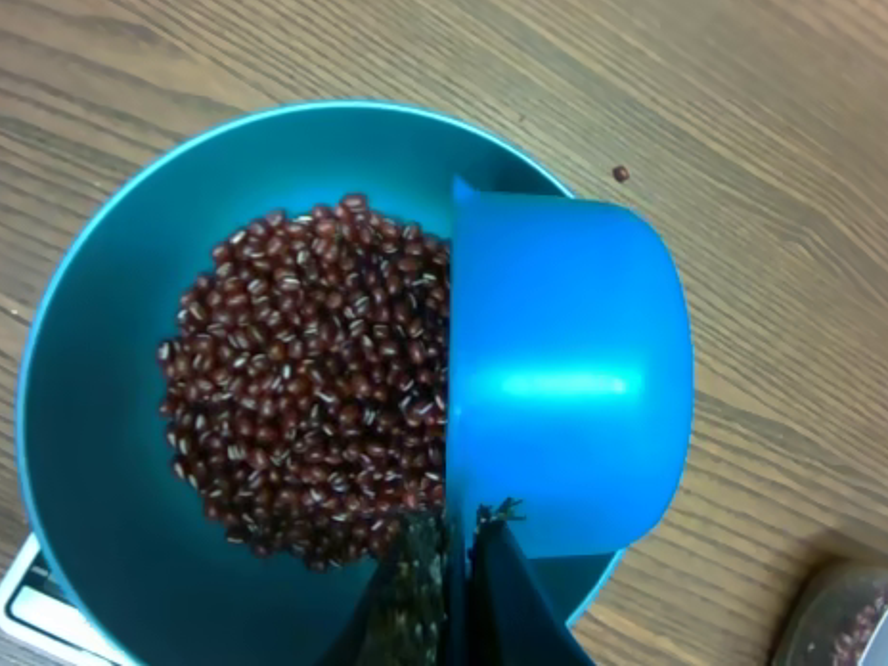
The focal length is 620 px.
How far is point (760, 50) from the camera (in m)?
0.301
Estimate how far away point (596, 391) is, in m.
0.106
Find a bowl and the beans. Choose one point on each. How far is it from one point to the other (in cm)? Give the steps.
Bowl: at (90, 391), depth ≈ 16.9 cm
Beans: at (309, 383), depth ≈ 20.3 cm
Gap in the image plane ≈ 5.1 cm
Depth gap = 20.3 − 16.9 = 3.4 cm
Distance = √(gap in the image plane² + depth gap²) = √(5.1² + 3.4²) = 6.1 cm
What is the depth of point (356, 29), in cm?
26.3
